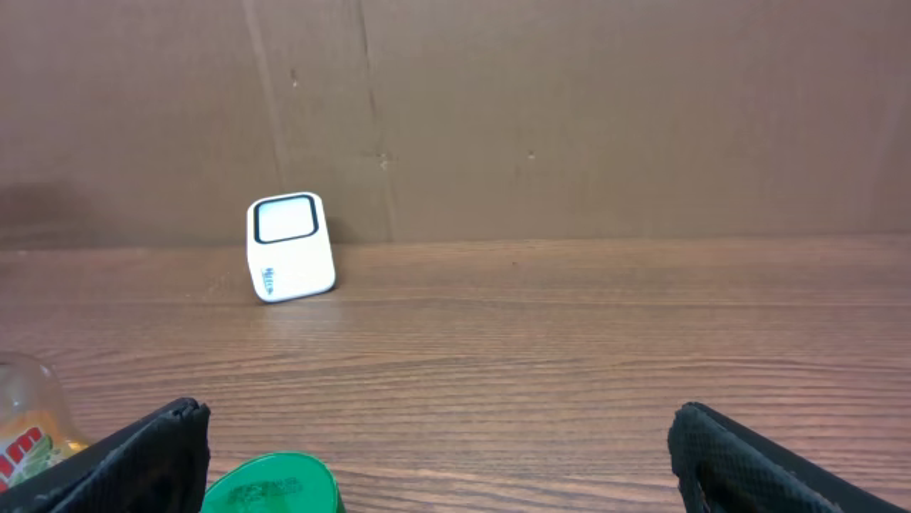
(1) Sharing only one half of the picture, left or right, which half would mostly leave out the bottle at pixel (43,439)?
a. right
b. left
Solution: a
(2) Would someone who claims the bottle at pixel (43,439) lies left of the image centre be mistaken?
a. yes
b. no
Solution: b
